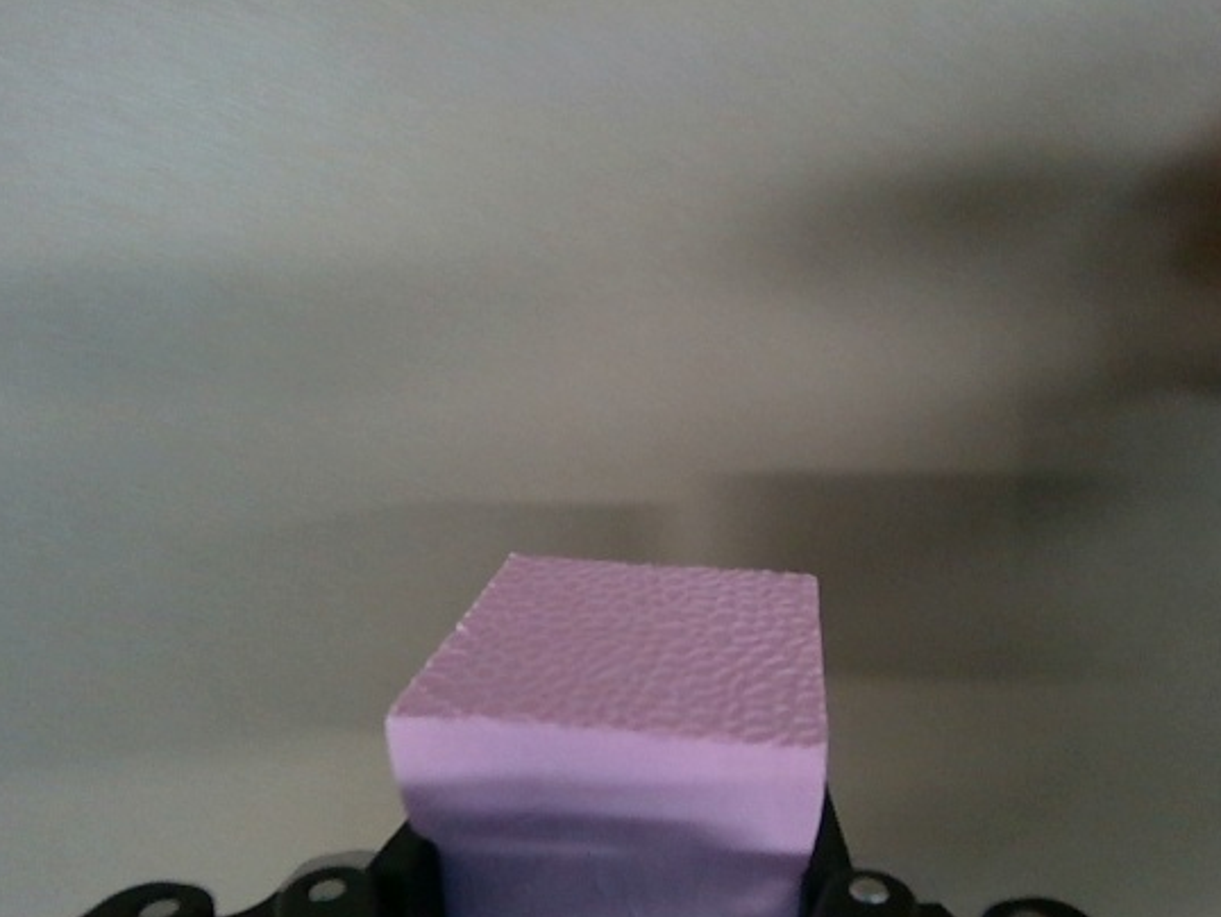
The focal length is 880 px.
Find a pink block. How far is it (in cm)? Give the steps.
Location: (607, 745)
Edges: (405, 797), (820, 797)
Size in pixels = 820 - 405 = 415 px
True size: about 5.7 cm
Distance = focal length * true size / size in pixels = 880 * 5.7 / 415 = 12.1 cm
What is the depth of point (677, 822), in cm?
11.8
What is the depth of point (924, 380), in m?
0.232
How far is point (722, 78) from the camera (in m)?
0.205
